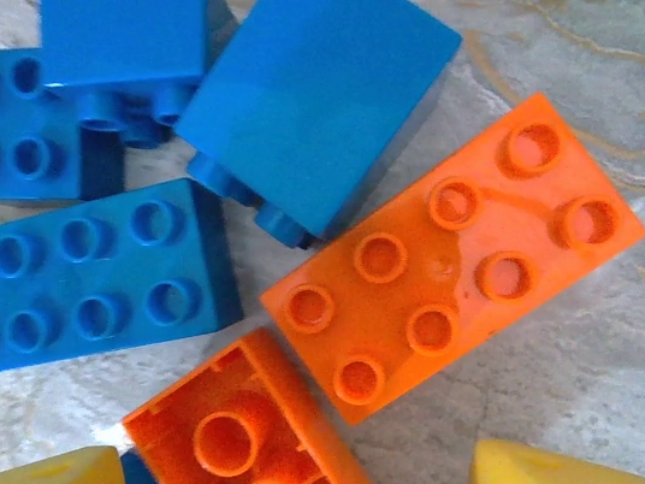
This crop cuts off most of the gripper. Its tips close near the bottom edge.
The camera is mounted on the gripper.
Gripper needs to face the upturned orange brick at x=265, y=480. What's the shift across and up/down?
0.6 cm to the left and 0.2 cm down.
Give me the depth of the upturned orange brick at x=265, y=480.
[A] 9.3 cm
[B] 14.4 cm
A
